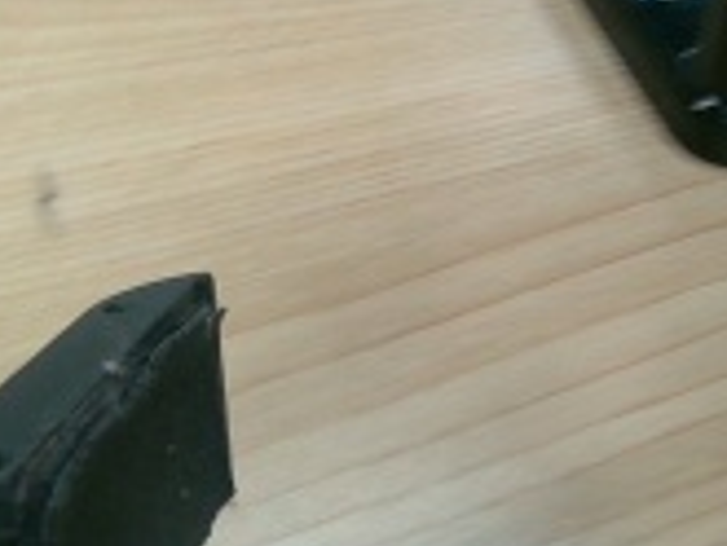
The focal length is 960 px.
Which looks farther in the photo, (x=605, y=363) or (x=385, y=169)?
(x=385, y=169)

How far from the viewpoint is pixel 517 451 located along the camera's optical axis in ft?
0.492

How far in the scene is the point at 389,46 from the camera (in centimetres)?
20.6

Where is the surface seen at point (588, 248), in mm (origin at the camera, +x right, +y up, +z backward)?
(41, 4, -172)

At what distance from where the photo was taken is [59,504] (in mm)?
69

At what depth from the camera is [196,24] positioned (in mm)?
213

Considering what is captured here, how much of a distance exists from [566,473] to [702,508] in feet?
0.071

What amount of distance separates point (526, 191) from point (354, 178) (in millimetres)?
33

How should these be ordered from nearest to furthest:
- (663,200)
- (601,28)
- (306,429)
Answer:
(306,429)
(663,200)
(601,28)

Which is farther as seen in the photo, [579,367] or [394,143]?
[394,143]

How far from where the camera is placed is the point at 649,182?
7.07 inches

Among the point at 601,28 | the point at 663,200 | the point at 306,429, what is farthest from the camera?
the point at 601,28

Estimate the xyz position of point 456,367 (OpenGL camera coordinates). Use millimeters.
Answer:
(16, -16, -160)

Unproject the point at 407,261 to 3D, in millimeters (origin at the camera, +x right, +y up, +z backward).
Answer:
(9, 2, -173)

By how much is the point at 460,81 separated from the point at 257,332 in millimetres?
70

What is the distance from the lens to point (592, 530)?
142mm

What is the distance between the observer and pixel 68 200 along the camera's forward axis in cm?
18.6

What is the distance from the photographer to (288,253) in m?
0.176

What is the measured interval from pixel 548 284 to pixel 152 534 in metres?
0.100

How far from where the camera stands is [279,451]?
15.4cm

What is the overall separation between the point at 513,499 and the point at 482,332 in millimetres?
31
